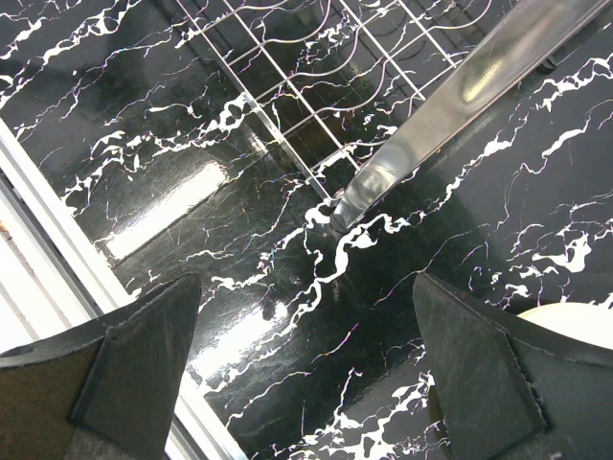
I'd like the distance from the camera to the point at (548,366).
6.6 cm

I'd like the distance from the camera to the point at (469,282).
34.4 cm

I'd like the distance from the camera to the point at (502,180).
35.5 cm

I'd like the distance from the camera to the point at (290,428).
32.9 cm

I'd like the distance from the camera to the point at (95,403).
7.7 cm

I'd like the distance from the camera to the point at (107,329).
8.9 cm

